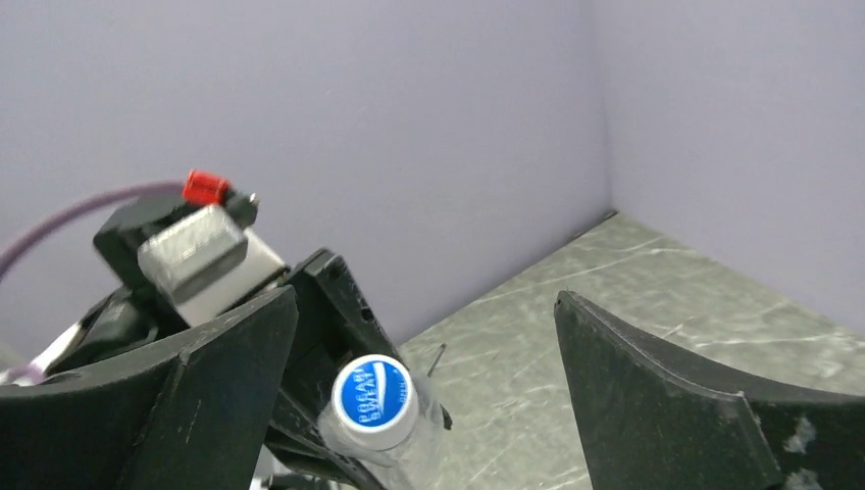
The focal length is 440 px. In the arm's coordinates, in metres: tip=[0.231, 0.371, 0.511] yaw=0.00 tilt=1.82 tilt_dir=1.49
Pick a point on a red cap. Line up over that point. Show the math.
Red cap: at (205, 188)
Going straight down, the gripper lands: below the picture
Error right in the picture ≈ -0.110 m
Error up in the picture ≈ 0.087 m
Picture right, in the arm's axes = (cos(yaw), sin(yaw)) = (cos(0.00), sin(0.00)) = (1.000, 0.000)
Picture up, in the arm's axes = (-sin(yaw), cos(yaw)) = (0.000, 1.000)
Move = error right × picture right + error up × picture up = -0.110 × (1.000, 0.000) + 0.087 × (0.000, 1.000) = (-0.110, 0.087) m
Target = tip + move = (0.231, 0.371) + (-0.110, 0.087) = (0.121, 0.458) m
Length of the move = √((-0.110)² + 0.087²) = 0.140 m
Already lined up (within 0.02 m)? 0.140 ≥ 0.02, so no
